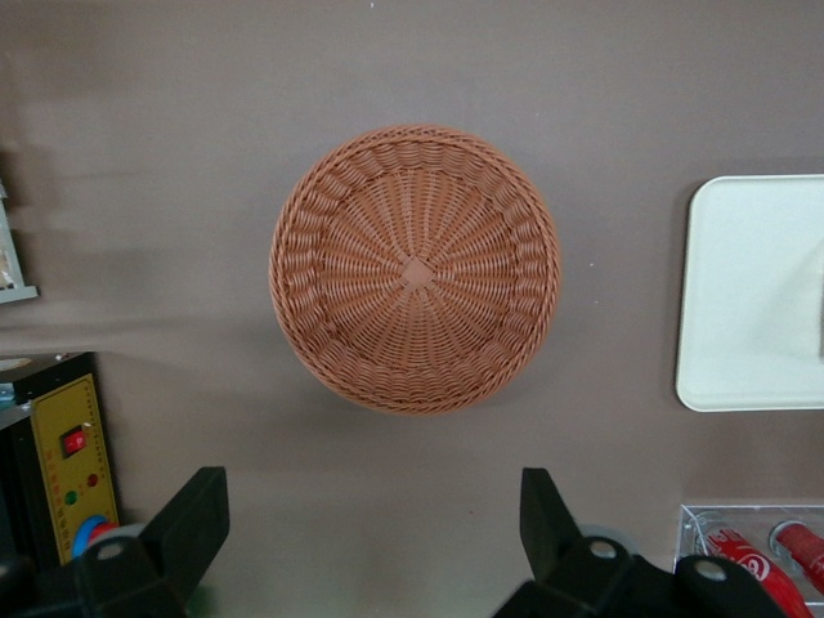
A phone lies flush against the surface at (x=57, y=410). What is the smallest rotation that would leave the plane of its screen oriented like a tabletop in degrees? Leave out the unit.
90
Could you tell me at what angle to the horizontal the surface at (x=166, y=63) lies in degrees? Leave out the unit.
0
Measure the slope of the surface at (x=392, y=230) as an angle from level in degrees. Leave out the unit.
1
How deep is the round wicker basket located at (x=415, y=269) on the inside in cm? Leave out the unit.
4.4
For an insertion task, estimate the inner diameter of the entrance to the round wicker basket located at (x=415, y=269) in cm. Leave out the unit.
27.5
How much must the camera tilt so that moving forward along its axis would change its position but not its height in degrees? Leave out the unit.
80
